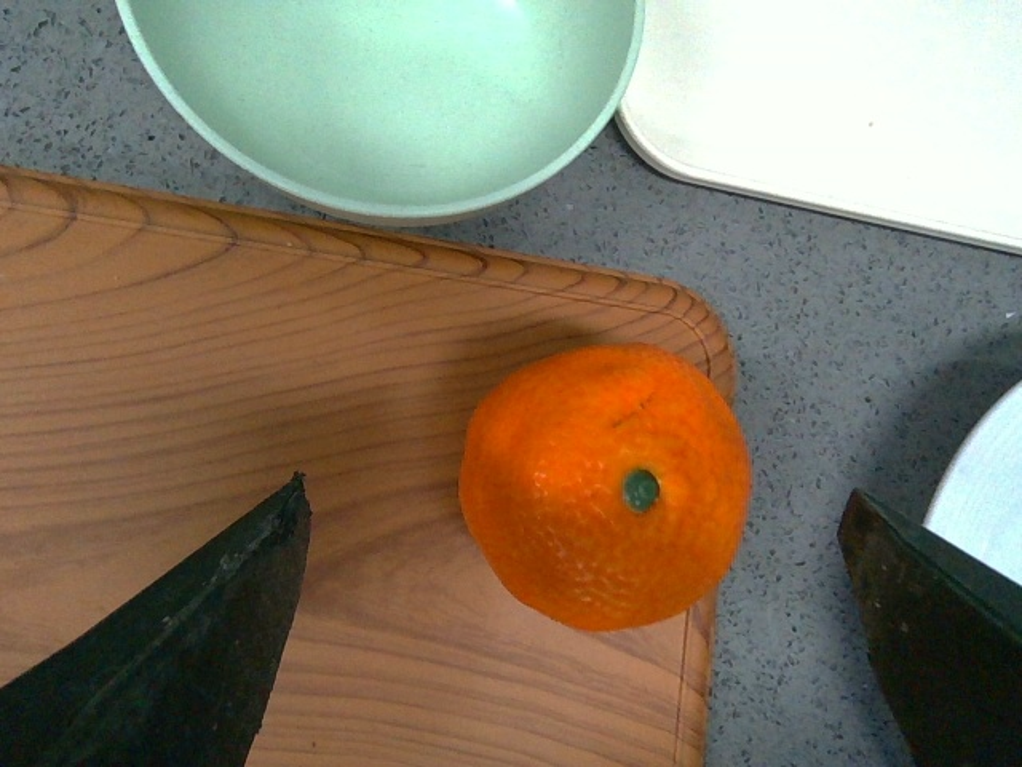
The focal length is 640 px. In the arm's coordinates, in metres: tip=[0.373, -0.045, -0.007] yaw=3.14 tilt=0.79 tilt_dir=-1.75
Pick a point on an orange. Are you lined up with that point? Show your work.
Orange: at (606, 484)
Where the gripper would land if it went straight down: (527, 520)
Error right in the image ≈ 0.016 m
Error up in the image ≈ 0.008 m
Image right, in the arm's axes = (cos(yaw), sin(yaw)) = (cos(3.14), sin(3.14)) = (-1.000, 0.002)
Image up, in the arm's axes = (-sin(yaw), cos(yaw)) = (-0.002, -1.000)
Move = error right × image right + error up × image up = 0.016 × (-1.000, 0.002) + 0.008 × (-0.002, -1.000) = (-0.016, -0.008) m
New position = tip + move = (0.373, -0.045) + (-0.016, -0.008) = (0.357, -0.053) m
Distance to move = √((-0.016)² + (-0.008)²) = 0.018 m
Lined up (within 0.02 m)? 0.018 < 0.02, so yes
